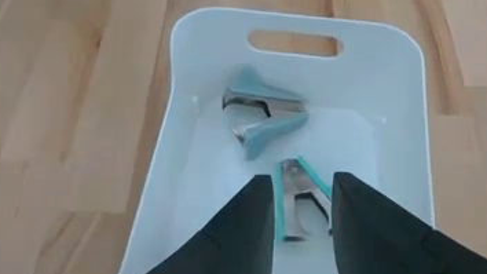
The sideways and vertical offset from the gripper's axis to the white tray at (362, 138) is 0.056 meters to the right and 0.062 meters down.
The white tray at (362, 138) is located 0.196 meters from the end effector's fingertips.
